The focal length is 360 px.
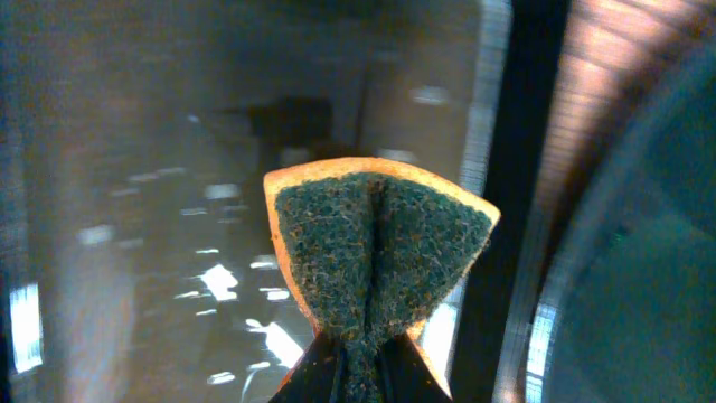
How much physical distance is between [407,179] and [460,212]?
0.048 ft

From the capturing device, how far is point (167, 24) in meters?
0.122

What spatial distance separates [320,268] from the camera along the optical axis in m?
0.078

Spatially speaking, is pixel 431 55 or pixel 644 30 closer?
pixel 431 55

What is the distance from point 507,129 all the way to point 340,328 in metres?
0.118

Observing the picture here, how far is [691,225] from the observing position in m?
0.185

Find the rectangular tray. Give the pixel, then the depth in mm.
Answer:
[135, 224], 134 mm

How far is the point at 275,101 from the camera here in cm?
13.5

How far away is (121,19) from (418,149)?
0.114m

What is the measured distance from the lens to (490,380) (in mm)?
178

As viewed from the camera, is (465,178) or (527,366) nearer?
(465,178)

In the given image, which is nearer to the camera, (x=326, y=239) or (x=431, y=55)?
(x=326, y=239)

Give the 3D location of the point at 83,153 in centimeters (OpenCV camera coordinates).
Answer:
(-9.7, -1.7, 12.6)

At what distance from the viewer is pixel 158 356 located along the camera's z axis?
0.482 ft

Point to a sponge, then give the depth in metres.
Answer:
(380, 252), 0.082 metres

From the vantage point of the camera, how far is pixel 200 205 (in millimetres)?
137

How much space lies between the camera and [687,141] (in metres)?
0.173

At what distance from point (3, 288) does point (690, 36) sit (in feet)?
0.989

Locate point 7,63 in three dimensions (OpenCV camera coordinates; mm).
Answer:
(-113, -44, 116)
